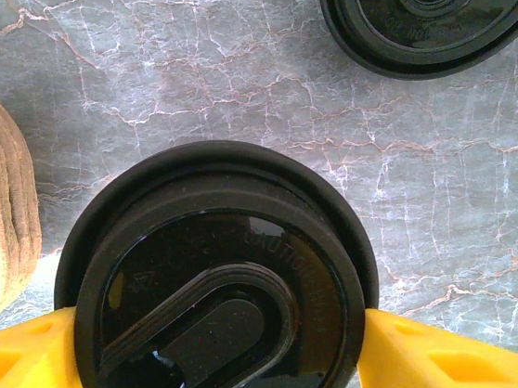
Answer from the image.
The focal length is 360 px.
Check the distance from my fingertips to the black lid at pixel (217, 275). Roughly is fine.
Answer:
22 millimeters
